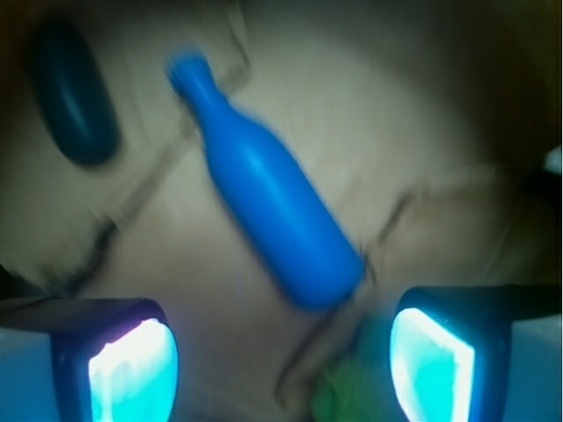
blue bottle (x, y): 268,198
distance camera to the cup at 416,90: no cup in view
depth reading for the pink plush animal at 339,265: not in frame
